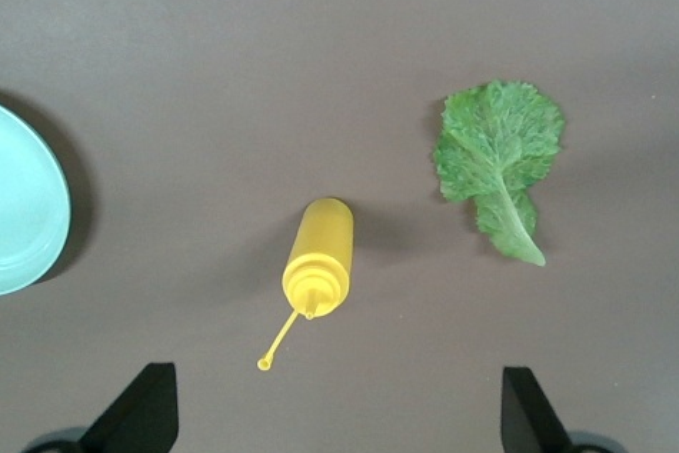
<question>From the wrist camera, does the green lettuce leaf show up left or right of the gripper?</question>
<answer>Right.</answer>
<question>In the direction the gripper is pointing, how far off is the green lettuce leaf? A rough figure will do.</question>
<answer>About 33 cm.</answer>
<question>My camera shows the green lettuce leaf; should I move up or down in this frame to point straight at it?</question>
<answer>Up.</answer>
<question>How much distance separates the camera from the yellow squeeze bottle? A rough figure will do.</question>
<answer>About 38 cm.</answer>
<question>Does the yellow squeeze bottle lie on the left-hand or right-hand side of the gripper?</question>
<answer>Left.</answer>
